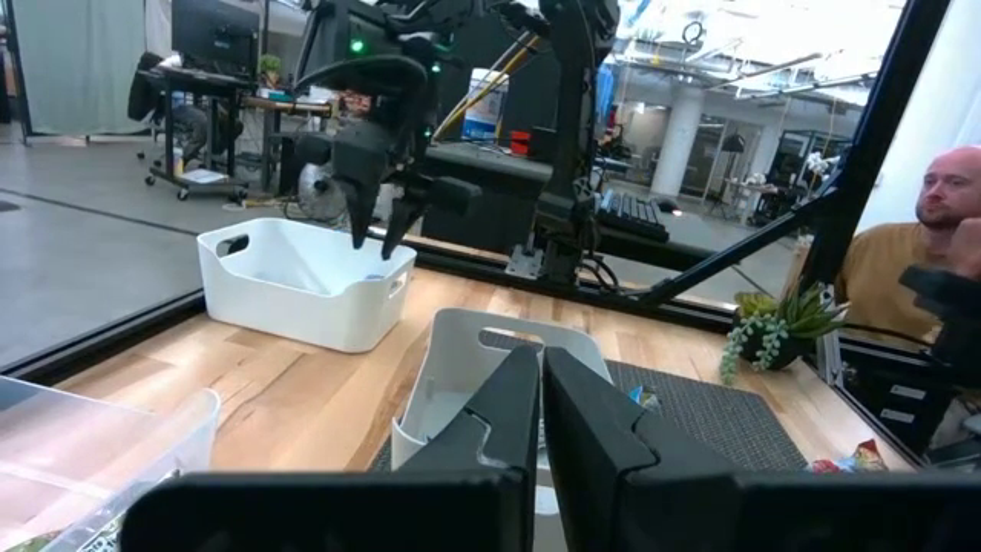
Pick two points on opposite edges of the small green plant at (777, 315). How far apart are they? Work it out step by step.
True span ≈ 18.1 cm
Endpoints: (725, 345), (825, 290)
Span in the image = √((825 − 725)² + (345 − 290)²) = 114 px
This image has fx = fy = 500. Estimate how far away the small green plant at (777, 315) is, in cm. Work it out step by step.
Depth = focal length × true span ÷ span in the image = 500 × 18.1 ÷ 114 = 79.4 cm
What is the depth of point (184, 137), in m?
4.06
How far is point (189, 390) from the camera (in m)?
0.47
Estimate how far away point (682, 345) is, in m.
0.81
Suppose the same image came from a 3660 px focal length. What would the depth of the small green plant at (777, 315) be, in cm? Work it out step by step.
Depth = focal length × true span ÷ span in the image = 3660 × 18.1 ÷ 114 = 581.1 cm
